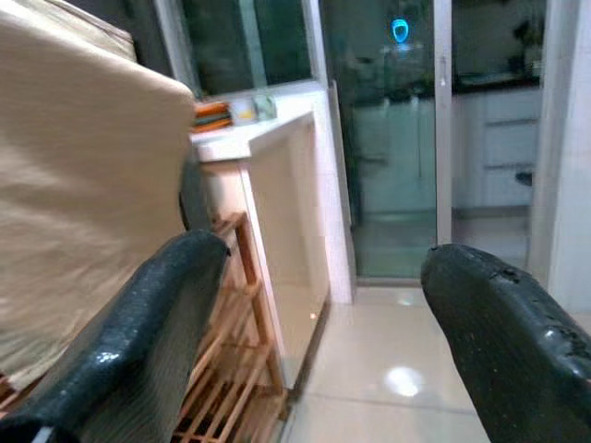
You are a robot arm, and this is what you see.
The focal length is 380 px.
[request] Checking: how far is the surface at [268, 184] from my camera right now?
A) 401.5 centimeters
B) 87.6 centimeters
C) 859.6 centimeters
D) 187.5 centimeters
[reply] B
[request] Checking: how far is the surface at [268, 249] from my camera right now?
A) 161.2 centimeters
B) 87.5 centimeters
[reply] B
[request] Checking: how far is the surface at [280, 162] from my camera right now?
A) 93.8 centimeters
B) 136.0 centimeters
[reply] A
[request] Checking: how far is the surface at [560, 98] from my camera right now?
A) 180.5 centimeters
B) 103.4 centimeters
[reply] B
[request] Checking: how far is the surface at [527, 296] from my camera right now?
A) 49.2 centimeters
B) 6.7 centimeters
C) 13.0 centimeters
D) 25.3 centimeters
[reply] B
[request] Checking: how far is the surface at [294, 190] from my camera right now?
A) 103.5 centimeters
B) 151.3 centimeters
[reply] A
